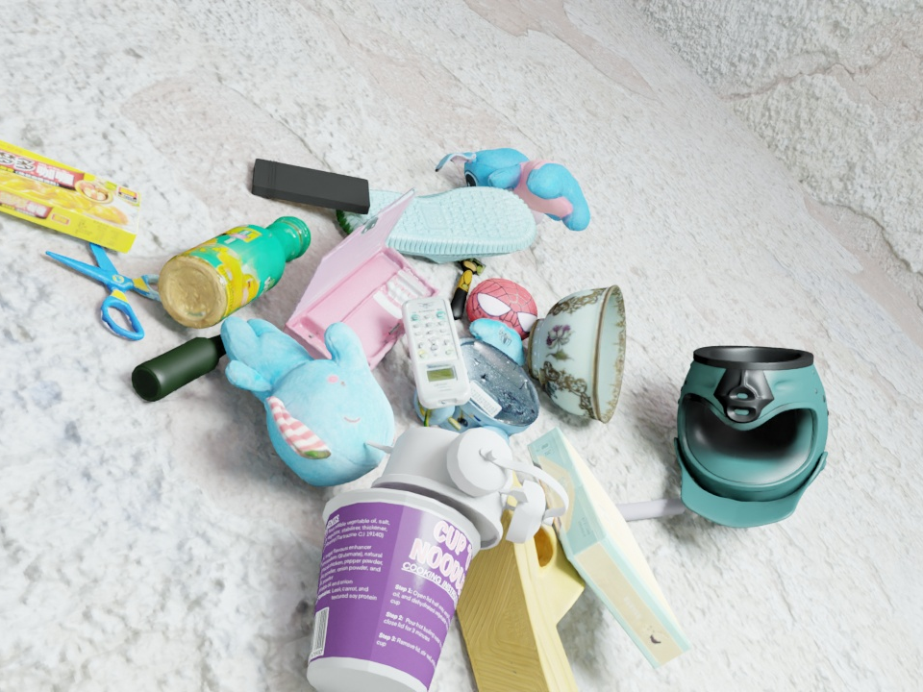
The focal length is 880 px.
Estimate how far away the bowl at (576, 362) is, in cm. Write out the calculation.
Opposite edges: (599, 287), (600, 421)
Real span parallel to the image plane ≈ 15.7 cm
Apparent span = √((600 - 599)² + (421 - 287)²) = 134 px
Distance from the camera = focal length · real span / apparent span = 880 · 15.7 / 134 = 103.1 cm
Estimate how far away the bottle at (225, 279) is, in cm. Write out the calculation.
Opposite edges: (162, 306), (310, 231)
Real span parallel to the image plane ≈ 15.7 cm
Apparent span = √((310 - 162)² + (306 - 231)²) = 166 px
Distance from the camera = focal length · real span / apparent span = 880 · 15.7 / 166 = 83.2 cm
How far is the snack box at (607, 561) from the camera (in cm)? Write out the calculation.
Opposite edges: (540, 436), (663, 663)
Real span parallel to the image plane ≈ 23.4 cm
Apparent span = √((663 - 540)² + (663 - 436)²) = 258 px
Distance from the camera = focal length · real span / apparent span = 880 · 23.4 / 258 = 79.8 cm
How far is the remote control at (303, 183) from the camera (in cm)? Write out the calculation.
Opposite edges: (251, 177), (369, 197)
Real span parallel to the image plane ≈ 13.7 cm
Apparent span = √((369 - 251)² + (197 - 177)²) = 120 px
Distance from the camera = focal length · real span / apparent span = 880 · 13.7 / 120 = 100.5 cm
